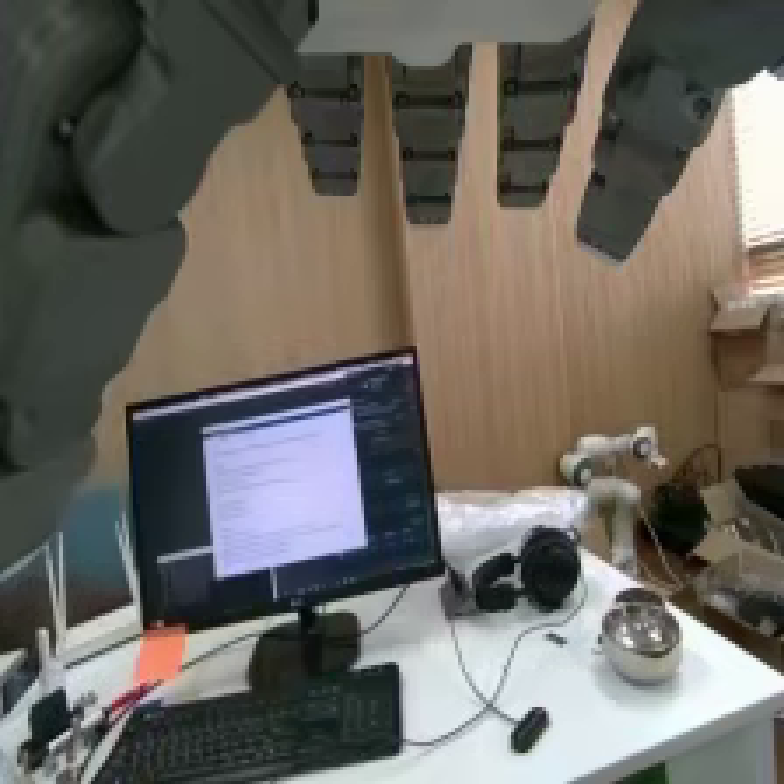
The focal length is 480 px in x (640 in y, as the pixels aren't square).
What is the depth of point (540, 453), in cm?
269.1
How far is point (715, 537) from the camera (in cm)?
226.8
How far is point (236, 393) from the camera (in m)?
0.896
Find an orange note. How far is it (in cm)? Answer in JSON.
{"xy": [162, 656], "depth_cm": 81.8}
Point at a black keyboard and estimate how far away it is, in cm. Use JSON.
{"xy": [348, 715], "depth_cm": 71.0}
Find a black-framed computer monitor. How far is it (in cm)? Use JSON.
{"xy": [306, 491], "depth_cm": 88.8}
